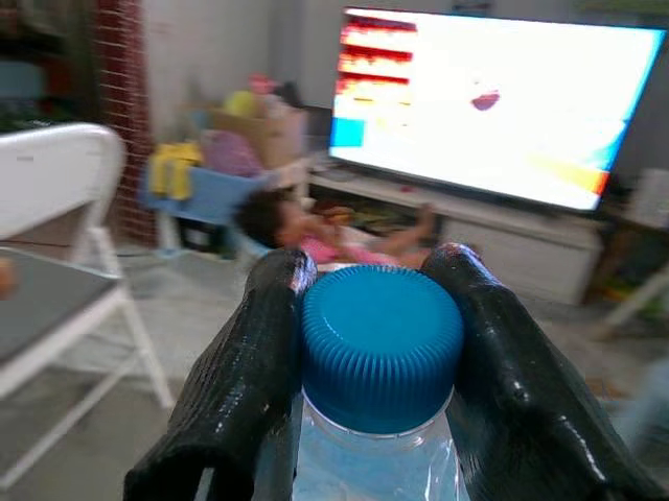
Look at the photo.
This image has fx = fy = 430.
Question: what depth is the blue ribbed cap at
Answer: 7.0 cm

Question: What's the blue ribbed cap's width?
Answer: 2.6 cm

